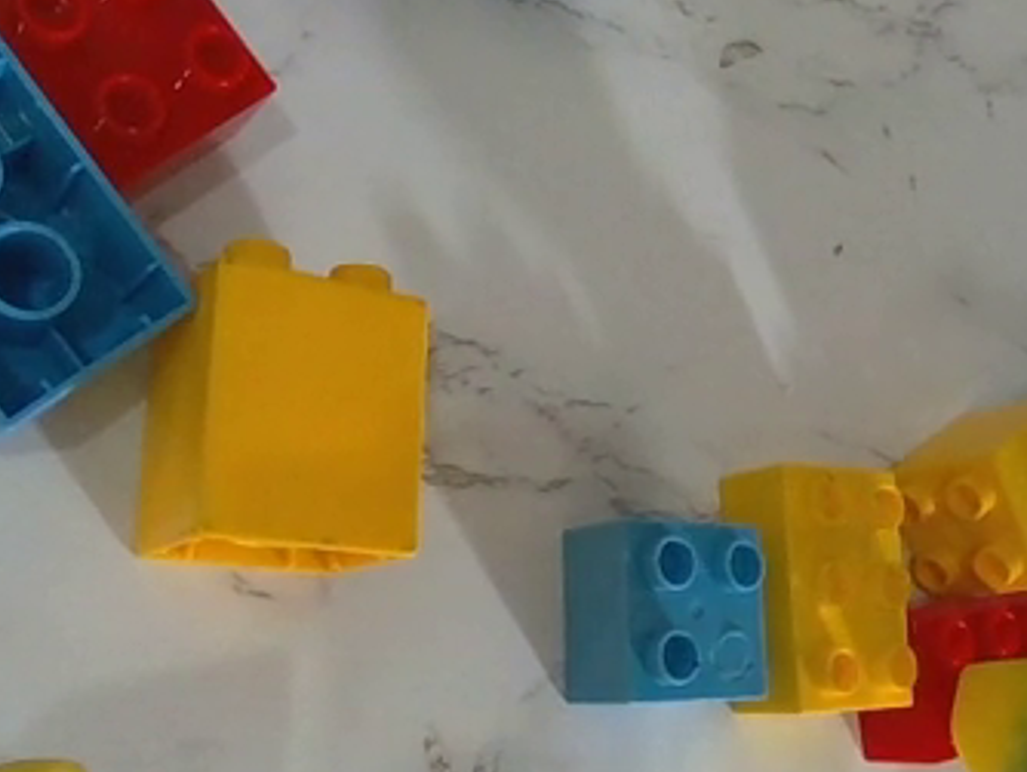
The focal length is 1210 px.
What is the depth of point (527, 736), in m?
0.212
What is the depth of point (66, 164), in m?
0.160
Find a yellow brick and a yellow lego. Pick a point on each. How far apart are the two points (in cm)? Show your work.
Yellow brick: at (1010, 493), depth ≈ 25.0 cm
Yellow lego: at (287, 407), depth ≈ 16.2 cm
Offset across the image ≈ 13.0 cm
Depth offset = 25.0 − 16.2 = 8.8 cm
Total distance = √(offset across the image² + depth offset²) = √(13.0² + 8.8²) = 15.7 cm
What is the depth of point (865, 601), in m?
0.237
